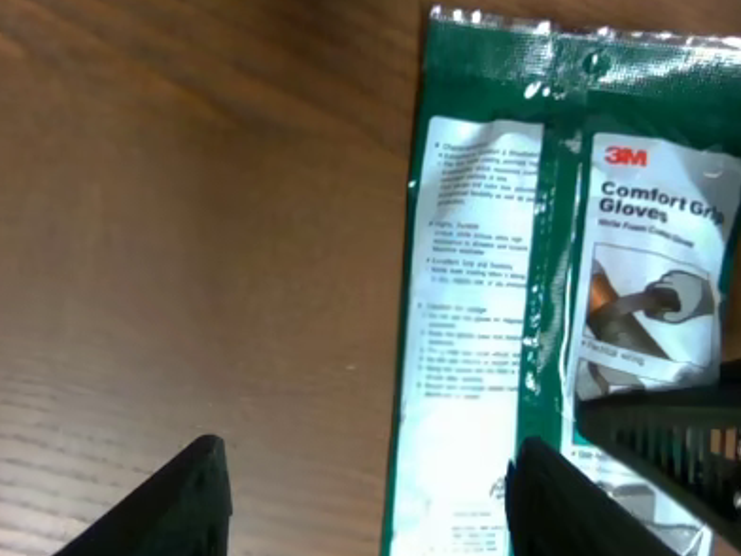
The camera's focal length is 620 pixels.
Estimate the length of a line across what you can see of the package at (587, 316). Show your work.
Physical size ≈ 12.4 cm
Edge pixels: (403, 298), (719, 329)
Apparent size = √((719 − 403)² + (329 − 298)²) = 318 px
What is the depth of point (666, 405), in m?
0.221
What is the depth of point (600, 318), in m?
0.252
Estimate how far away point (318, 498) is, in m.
0.250
